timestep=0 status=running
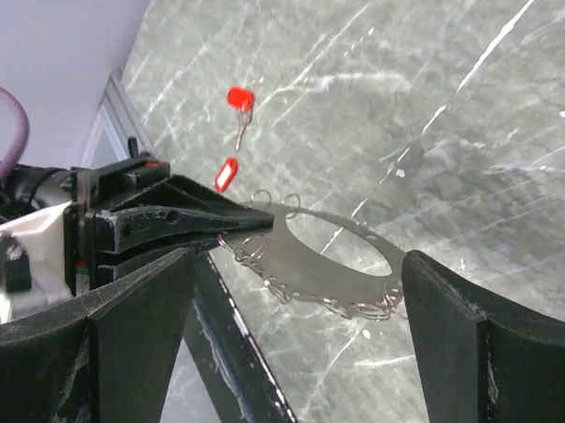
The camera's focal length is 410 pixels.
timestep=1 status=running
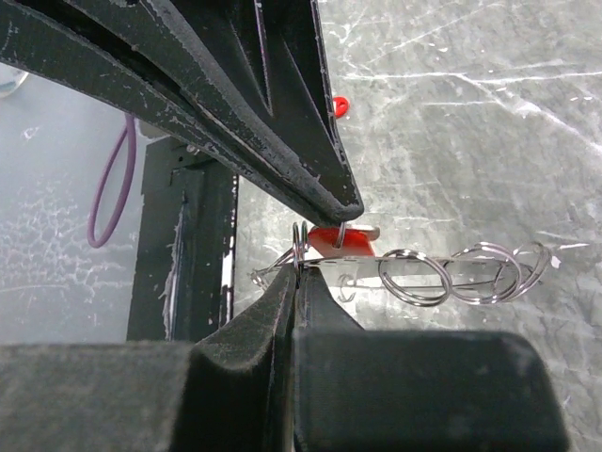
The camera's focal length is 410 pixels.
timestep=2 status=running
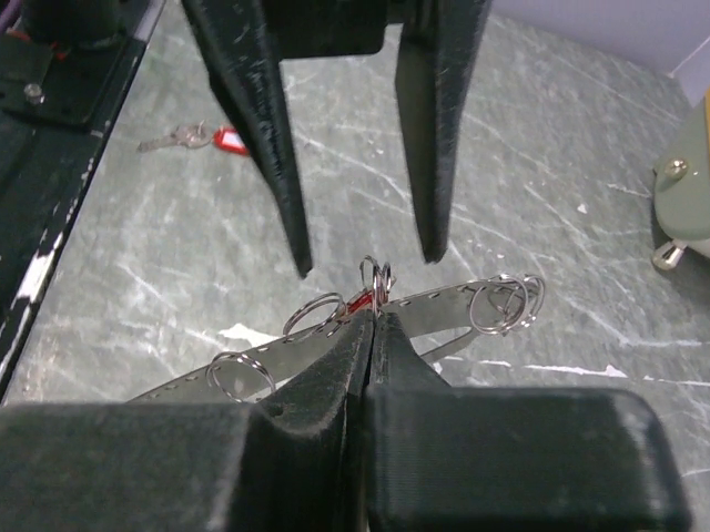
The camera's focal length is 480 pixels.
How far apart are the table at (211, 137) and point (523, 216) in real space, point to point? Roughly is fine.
about 11 inches
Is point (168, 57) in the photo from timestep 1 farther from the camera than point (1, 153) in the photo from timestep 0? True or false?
false
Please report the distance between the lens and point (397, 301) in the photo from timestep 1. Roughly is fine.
about 12 inches
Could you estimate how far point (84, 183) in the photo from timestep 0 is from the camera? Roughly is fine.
about 9 inches
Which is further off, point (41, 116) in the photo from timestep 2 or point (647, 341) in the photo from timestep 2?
point (647, 341) in the photo from timestep 2
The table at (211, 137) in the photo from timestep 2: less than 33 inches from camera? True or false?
true
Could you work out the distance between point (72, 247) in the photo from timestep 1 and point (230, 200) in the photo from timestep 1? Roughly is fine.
about 9 inches
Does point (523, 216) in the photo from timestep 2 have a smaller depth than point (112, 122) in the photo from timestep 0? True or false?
true
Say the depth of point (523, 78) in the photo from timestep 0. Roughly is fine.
about 10 inches
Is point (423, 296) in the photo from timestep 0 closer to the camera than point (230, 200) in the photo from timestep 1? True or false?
true
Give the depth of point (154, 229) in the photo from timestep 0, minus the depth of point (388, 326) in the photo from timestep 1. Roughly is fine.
-2 inches
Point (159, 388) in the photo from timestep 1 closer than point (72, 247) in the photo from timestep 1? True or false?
true
